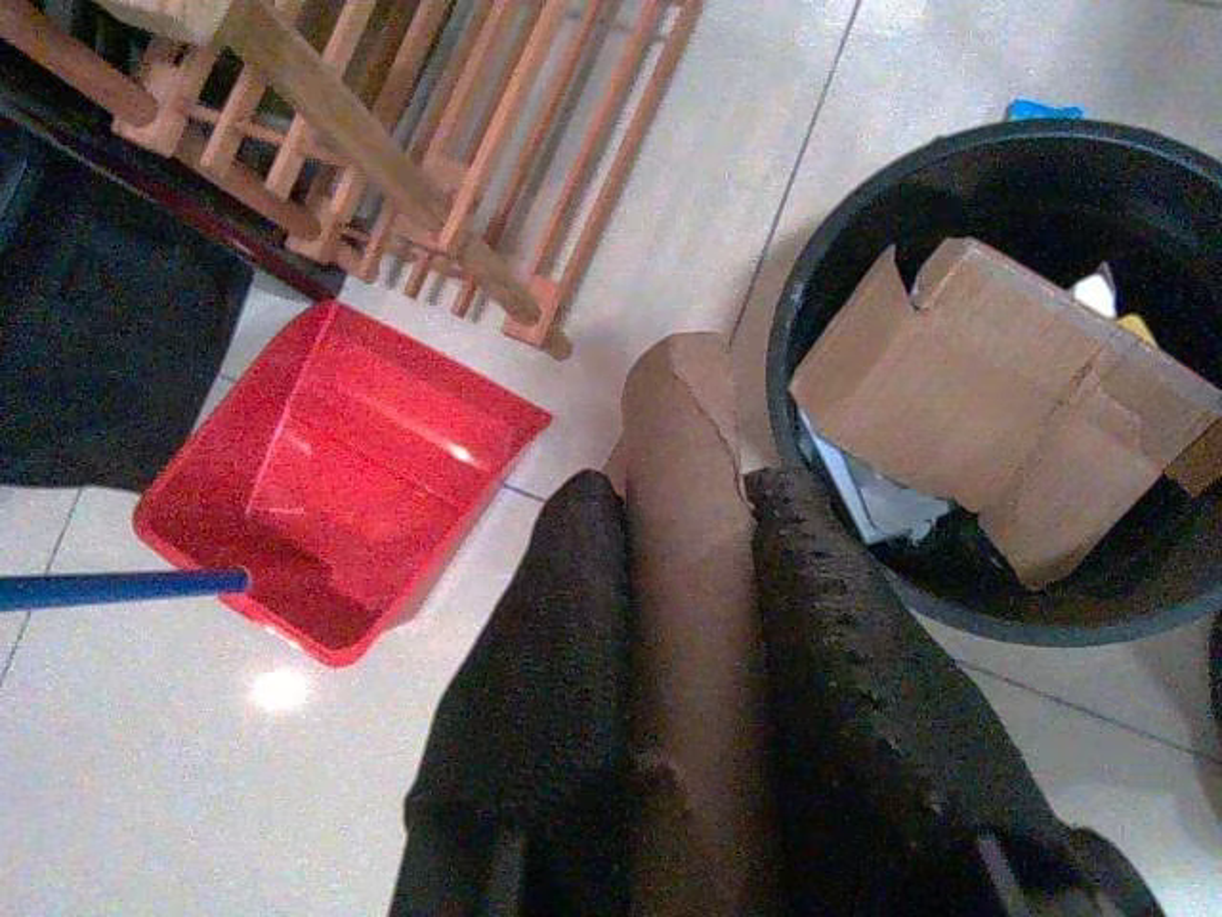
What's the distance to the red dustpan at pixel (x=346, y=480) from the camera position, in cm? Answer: Approximately 72.7 cm.
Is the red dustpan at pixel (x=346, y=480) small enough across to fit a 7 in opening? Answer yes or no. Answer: No.
